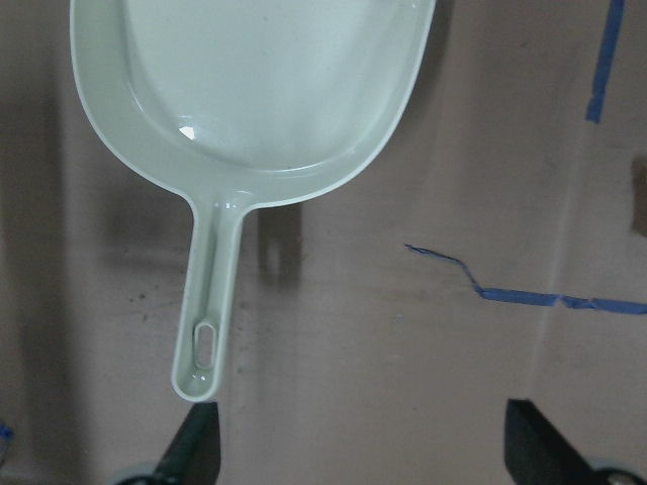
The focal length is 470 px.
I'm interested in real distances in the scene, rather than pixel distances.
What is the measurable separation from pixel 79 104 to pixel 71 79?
0.061 feet

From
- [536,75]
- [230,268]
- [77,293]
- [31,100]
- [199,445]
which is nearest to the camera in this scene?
[199,445]

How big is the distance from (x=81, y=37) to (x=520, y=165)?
310 mm

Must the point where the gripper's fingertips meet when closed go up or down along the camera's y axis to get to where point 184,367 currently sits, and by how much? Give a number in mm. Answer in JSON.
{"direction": "down", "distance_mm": 23}

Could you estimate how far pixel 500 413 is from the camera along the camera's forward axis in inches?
15.53

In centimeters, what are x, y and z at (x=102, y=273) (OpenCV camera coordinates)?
(-18.4, 2.5, 38.8)

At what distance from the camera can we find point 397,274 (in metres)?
0.370

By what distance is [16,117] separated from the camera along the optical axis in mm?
360

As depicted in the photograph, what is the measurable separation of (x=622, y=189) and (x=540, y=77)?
0.336ft

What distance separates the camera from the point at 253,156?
1.160 ft

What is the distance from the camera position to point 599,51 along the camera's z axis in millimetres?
318

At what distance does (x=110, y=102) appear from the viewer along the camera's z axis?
32.0 centimetres

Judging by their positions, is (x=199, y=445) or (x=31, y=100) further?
(x=31, y=100)

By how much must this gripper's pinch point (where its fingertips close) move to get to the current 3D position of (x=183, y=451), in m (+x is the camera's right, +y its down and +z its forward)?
(-0.047, -0.006, -0.044)

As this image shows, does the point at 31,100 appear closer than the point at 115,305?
Yes

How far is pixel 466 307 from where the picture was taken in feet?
1.223

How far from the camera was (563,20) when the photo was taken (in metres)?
0.315

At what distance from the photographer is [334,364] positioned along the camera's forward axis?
0.394 meters

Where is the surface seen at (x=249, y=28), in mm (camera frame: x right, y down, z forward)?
(-54, -151, 331)

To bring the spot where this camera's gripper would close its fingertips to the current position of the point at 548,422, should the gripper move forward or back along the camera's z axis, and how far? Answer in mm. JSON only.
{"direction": "back", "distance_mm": 32}

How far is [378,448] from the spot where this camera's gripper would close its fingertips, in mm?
282

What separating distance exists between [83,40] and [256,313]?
230mm

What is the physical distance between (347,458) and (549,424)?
1.066 feet

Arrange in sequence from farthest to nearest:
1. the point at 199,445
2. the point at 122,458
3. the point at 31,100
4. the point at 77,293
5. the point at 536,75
the point at 122,458, the point at 77,293, the point at 31,100, the point at 536,75, the point at 199,445

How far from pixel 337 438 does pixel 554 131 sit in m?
0.303

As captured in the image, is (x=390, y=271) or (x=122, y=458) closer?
(x=390, y=271)

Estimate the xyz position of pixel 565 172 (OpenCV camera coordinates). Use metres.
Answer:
(0.174, -0.051, 0.341)
